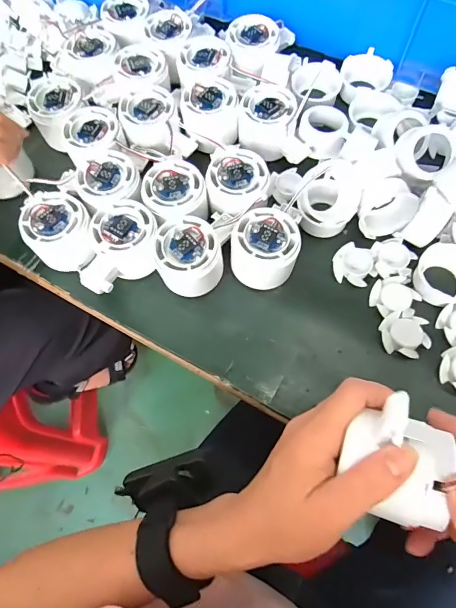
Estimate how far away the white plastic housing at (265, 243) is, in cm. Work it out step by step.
Opposite edges: (265, 207), (265, 290)
Physical size ~ 7.5 cm
Size in the image = 290 - 207 = 83 px
Focal length ~ 410 px
Distance from the camera = focal length * physical size / size in the image = 410 * 7.5 / 83 = 37.0 cm
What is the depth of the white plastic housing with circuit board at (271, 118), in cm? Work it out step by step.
Opposite edges: (267, 84), (267, 161)
Physical size ~ 7.9 cm
Size in the image = 161 - 84 = 77 px
Distance from the camera = focal length * physical size / size in the image = 410 * 7.9 / 77 = 42.1 cm
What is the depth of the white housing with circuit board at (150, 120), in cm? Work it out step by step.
Opposite edges: (159, 86), (159, 152)
Physical size ~ 6.8 cm
Size in the image = 152 - 86 = 66 px
Distance from the camera = focal length * physical size / size in the image = 410 * 6.8 / 66 = 42.2 cm
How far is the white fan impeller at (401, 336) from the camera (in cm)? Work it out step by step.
Opposite edges: (381, 340), (430, 340)
Physical size ~ 4.3 cm
Size in the image = 430 - 381 = 49 px
Distance from the camera = focal length * physical size / size in the image = 410 * 4.3 / 49 = 36.0 cm
